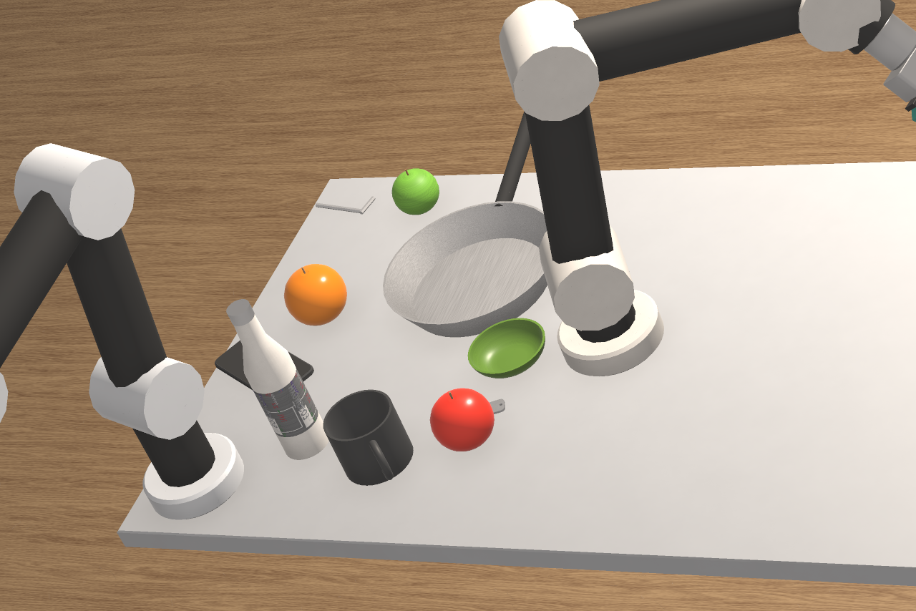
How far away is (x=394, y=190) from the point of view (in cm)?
366.5

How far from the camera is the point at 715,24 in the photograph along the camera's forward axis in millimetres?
3105

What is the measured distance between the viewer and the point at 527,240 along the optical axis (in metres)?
3.550

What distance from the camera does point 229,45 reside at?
5.610 m

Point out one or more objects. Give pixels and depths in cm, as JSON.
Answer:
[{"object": "mug", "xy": [368, 437], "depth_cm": 324.1}, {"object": "bowl", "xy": [507, 348], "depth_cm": 339.4}]

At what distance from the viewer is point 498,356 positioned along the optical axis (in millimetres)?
3387

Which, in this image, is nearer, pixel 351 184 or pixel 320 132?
pixel 351 184

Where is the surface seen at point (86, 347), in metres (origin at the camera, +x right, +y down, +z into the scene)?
(-0.681, 0.077, 4.950)

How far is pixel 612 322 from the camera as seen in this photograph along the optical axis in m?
3.251

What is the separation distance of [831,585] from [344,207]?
882 mm

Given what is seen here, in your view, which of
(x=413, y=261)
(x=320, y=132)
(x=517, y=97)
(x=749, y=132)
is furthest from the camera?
(x=320, y=132)

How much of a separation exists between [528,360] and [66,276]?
6.620 ft

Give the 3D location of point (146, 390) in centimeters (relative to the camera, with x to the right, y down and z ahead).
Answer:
(-37.4, 10.2, 323.7)

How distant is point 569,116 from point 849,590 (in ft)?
3.539

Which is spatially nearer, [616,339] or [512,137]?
[616,339]

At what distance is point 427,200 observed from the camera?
11.995ft

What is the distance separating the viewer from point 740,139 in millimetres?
4752

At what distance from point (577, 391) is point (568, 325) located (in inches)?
3.64
